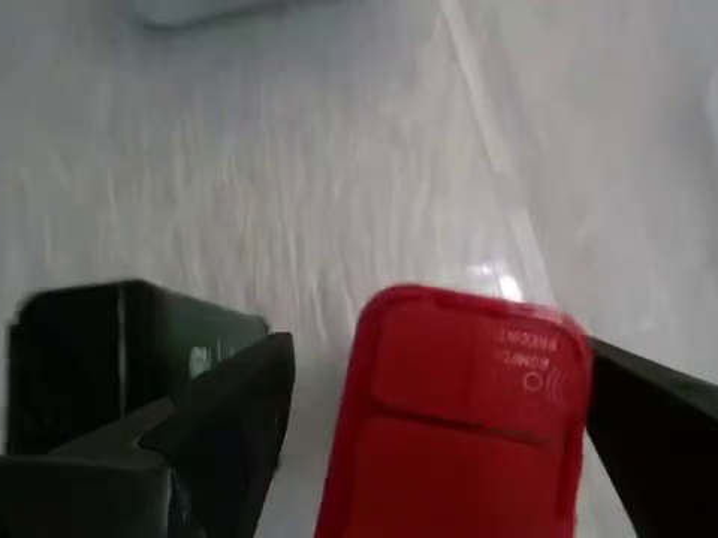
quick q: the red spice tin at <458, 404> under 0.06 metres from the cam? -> Nope.
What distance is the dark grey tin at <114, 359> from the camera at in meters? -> 0.100 metres.
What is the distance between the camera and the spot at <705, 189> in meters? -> 0.175 metres.
